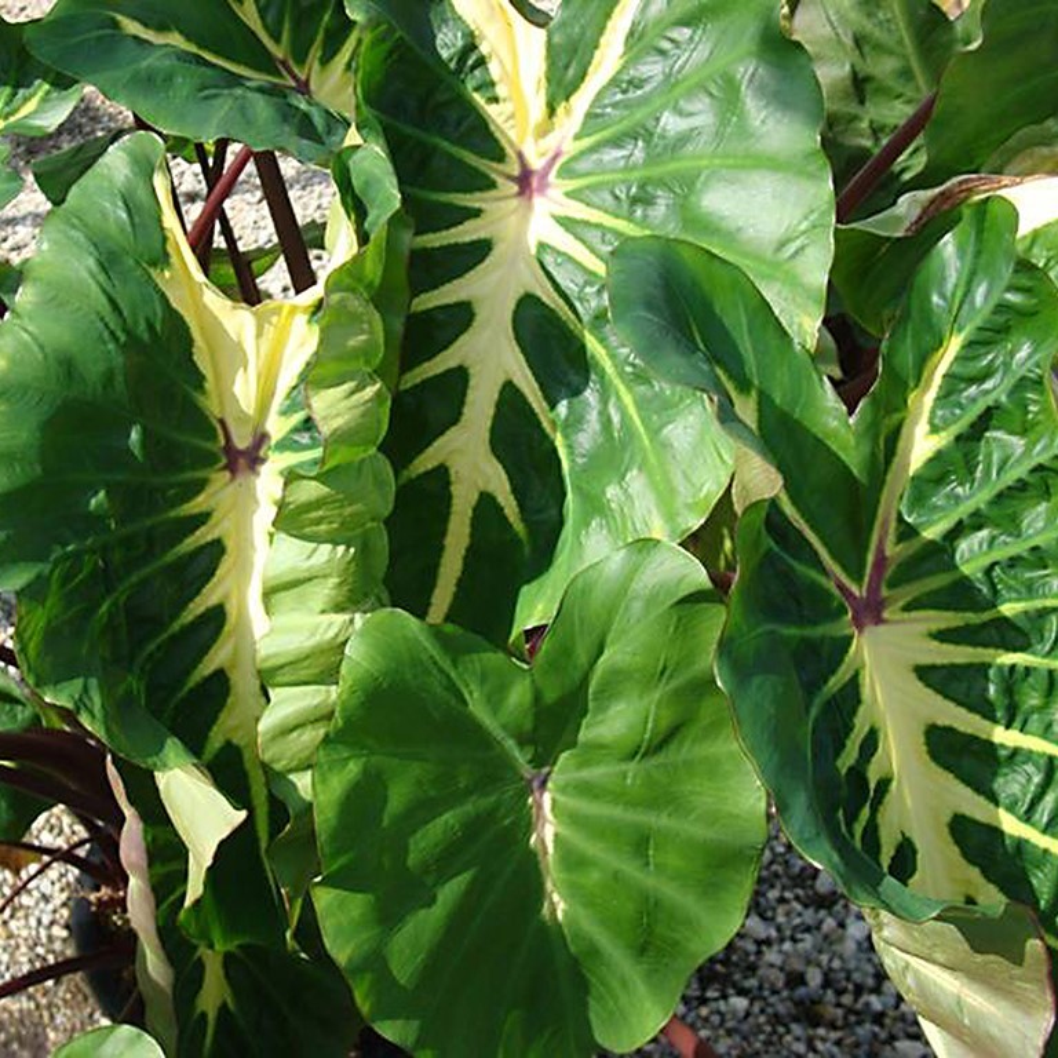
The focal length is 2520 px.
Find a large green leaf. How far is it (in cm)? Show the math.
Pixel: (537, 818)
Edges: (409, 1046), (682, 554)
Apparent size = sqrt((682 - 409)^2 + (1046 - 554)^2) = 563 px
Actual size: about 26.1 cm
Depth = focal length * actual size / apparent size = 2520 * 26.1 / 563 = 116.8 cm
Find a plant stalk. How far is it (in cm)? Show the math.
Pixel: (225, 227)
Edges: (200, 143), (247, 303)
Apparent size = sqrt((247 - 200)^2 + (303 - 143)^2) = 167 px
Actual size: about 10.3 cm
Depth = focal length * actual size / apparent size = 2520 * 10.3 / 167 = 155.4 cm
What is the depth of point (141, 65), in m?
1.271
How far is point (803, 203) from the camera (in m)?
1.233
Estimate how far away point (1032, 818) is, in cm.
121.0
